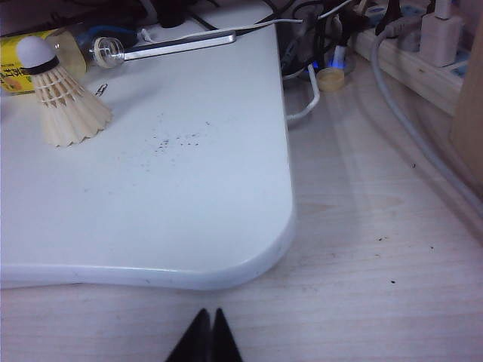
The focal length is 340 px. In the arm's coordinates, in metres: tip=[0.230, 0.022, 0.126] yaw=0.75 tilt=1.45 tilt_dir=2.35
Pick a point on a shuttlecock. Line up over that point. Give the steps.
Shuttlecock: pixel (74, 115)
Where the gripper would land: below the picture
Gap right in the picture: about -0.149 m
Gap up in the picture: about 0.208 m
Picture right, in the arm's axes = (cos(yaw), sin(yaw)) = (cos(0.75), sin(0.75)) = (0.732, 0.682)
Picture up, in the arm's axes = (-sin(yaw), cos(yaw)) = (-0.682, 0.732)
Move = gap right * picture right + gap up * picture up = -0.149 * (0.732, 0.682) + 0.208 * (-0.682, 0.732) = (-0.251, 0.051) m
New position = tip + move = (0.230, 0.022) + (-0.251, 0.051) = (-0.021, 0.073) m
Distance to move = sqrt((-0.251)^2 + 0.051^2) = 0.256 m
Lined up before moving (within 0.02 m)? 0.256 >= 0.02, so no
